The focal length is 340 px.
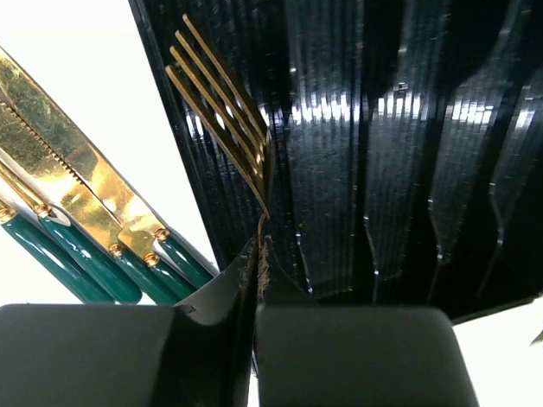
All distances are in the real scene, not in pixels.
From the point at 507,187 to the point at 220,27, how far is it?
21.4cm

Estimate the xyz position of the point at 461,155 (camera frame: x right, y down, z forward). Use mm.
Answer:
(115, -29, 203)

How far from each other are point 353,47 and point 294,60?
2.7cm

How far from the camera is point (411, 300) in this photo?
0.260m

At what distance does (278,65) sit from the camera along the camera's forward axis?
148mm

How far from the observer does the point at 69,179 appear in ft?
0.533

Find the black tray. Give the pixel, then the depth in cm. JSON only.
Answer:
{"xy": [385, 124], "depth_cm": 17.8}

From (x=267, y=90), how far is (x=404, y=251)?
16.1cm

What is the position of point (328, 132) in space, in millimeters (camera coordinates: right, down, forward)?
(29, -36, 174)

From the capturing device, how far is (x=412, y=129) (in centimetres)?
18.4

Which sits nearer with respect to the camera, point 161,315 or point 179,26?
point 161,315

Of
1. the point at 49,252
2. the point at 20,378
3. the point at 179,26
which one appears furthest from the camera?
the point at 49,252

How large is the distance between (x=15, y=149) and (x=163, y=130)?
2.49 inches

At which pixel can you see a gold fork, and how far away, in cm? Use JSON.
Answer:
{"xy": [221, 102], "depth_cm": 12.6}

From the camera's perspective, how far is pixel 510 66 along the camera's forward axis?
173 mm

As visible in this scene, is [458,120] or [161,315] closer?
[161,315]

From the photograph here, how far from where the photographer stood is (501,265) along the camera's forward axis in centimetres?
26.2

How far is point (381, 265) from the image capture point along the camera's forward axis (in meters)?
0.252

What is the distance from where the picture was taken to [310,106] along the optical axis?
0.163 metres
